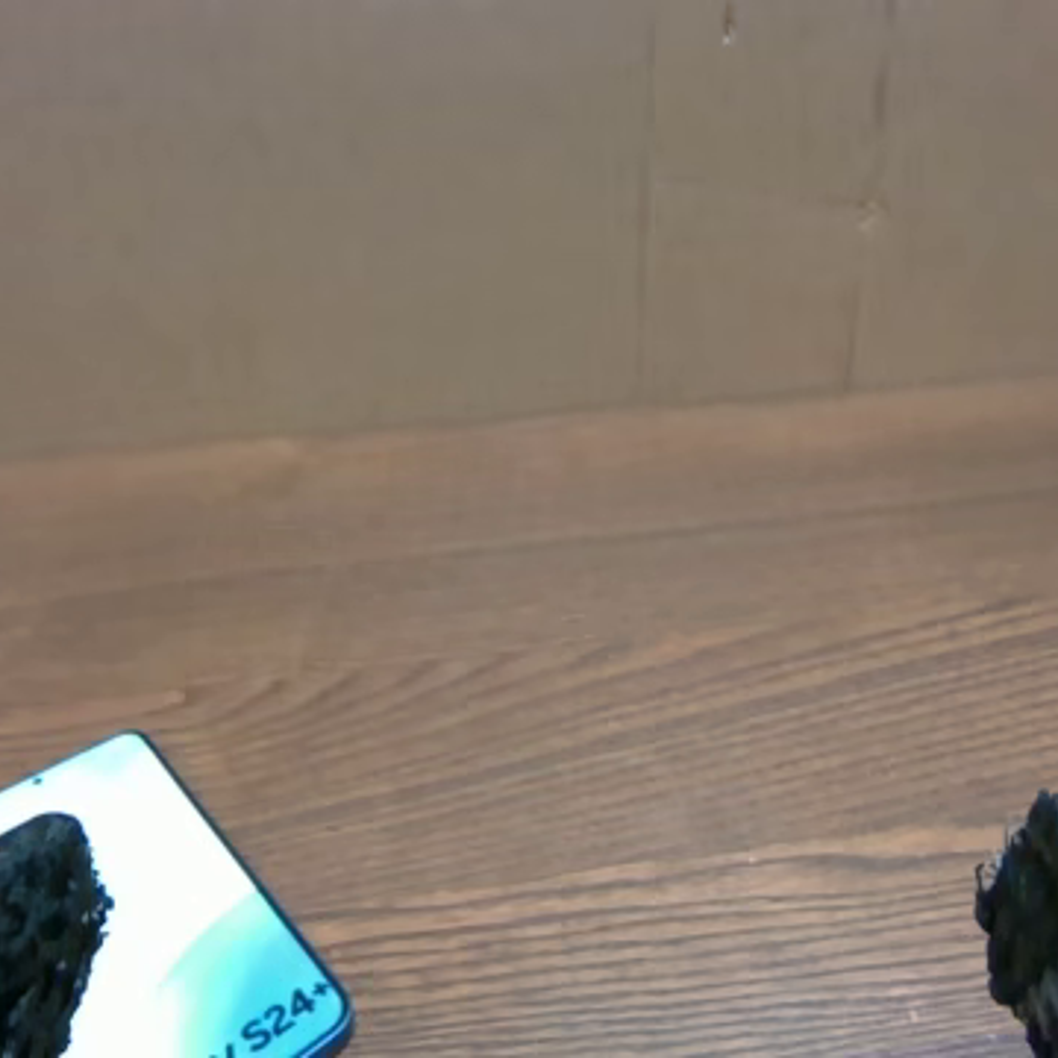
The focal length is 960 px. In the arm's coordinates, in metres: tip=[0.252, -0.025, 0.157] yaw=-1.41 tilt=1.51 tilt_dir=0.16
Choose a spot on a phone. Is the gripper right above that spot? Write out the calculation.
Phone: pixel (183, 927)
Where the gripper would land: below the image
Error right in the image ≈ -0.110 m
Error up in the image ≈ 0.118 m
Image right, in the arm's axes = (cos(yaw), sin(yaw)) = (cos(-1.41), sin(-1.41)) = (0.160, -0.987)
Image up, in the arm's axes = (-sin(yaw), cos(yaw)) = (0.987, 0.160)
Move = error right * image right + error up * image up = -0.110 * (0.160, -0.987) + 0.118 * (0.987, 0.160) = (0.099, 0.127) m
New position = tip + move = (0.252, -0.025) + (0.099, 0.127) = (0.351, 0.102) m
Distance to move = sqrt(0.099^2 + 0.127^2) = 0.161 m
Lined up (within 0.02 m)? 0.161 >= 0.02, so no
